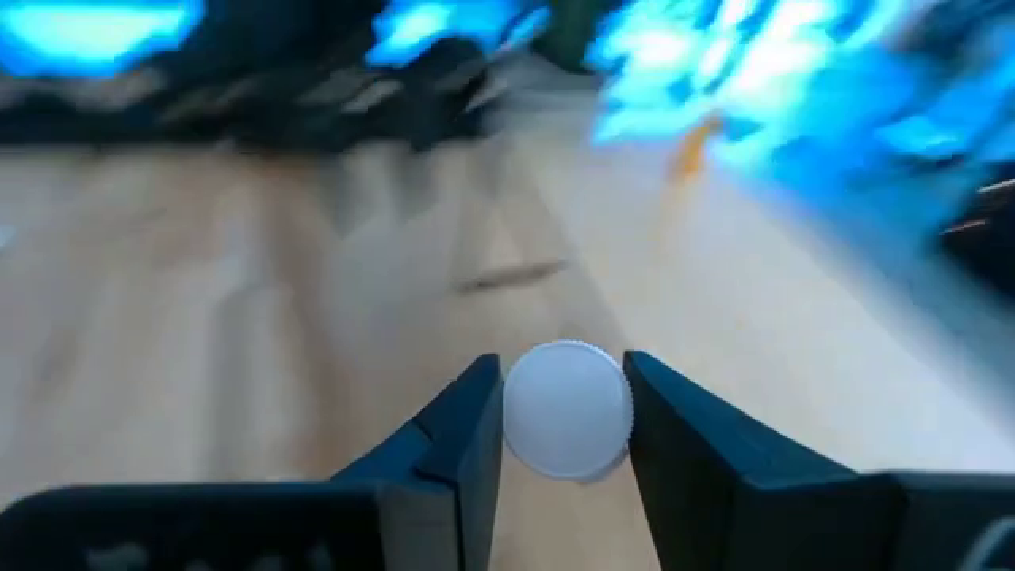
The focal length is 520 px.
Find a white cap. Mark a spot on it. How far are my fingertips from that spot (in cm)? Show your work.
Where the fingertips would meet: pixel (568, 373), depth ≈ 10.9 cm
White cap: pixel (568, 413), depth ≈ 9.6 cm
Forward = object depth - fingertip depth = 9.6 - 10.9 = -1.3 cm
Right of the fingertips ≈ -0.1 cm
Down from the fingertips ≈ 0.5 cm
Distance = √(forward² + right² + down²) = √((-1.3)² + (-0.1)² + 0.5²) = 1.4 cm
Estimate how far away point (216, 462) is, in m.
0.319
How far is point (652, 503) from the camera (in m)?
0.086
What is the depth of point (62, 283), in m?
0.392
